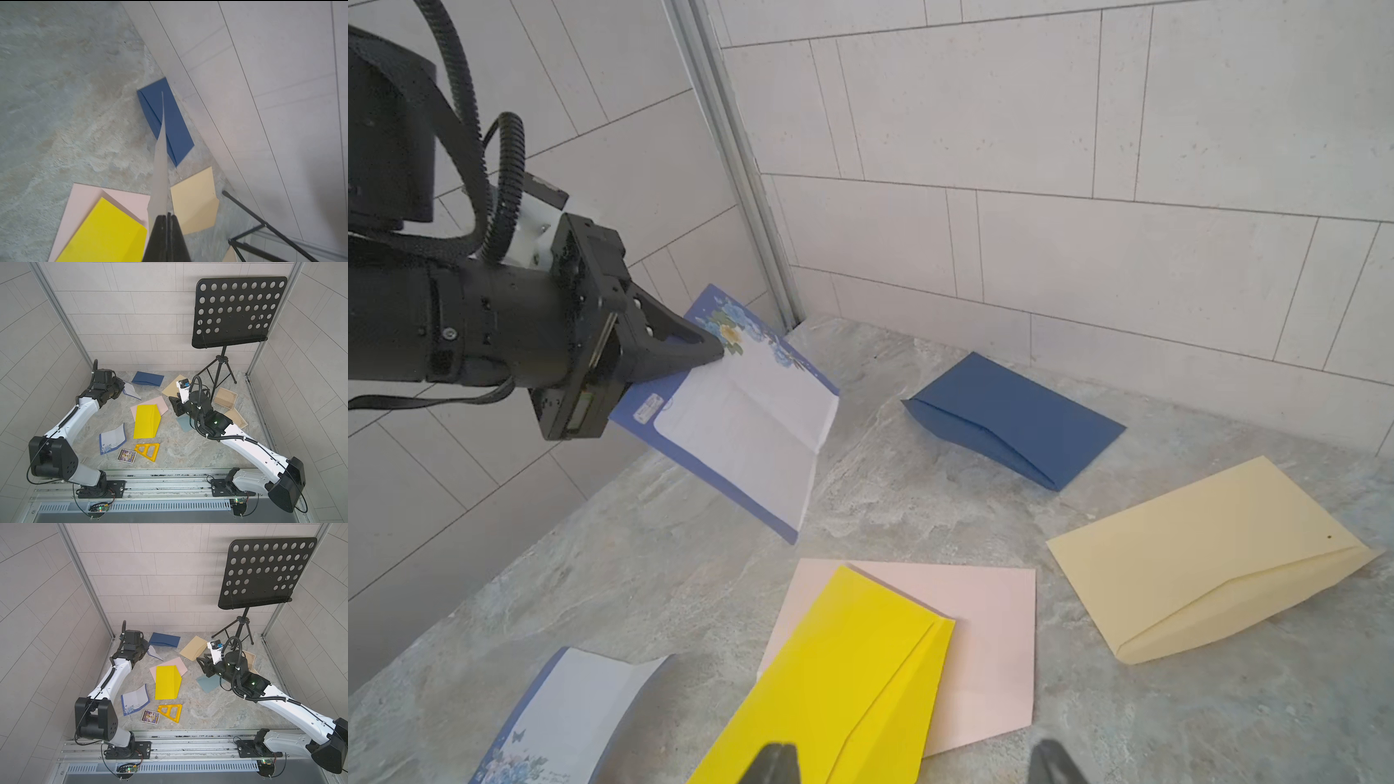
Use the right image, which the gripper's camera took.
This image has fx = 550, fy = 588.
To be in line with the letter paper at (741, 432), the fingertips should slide 10.2 cm left.
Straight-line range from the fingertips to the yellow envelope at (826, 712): 36.1 cm.
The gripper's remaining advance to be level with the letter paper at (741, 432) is 23.7 cm.
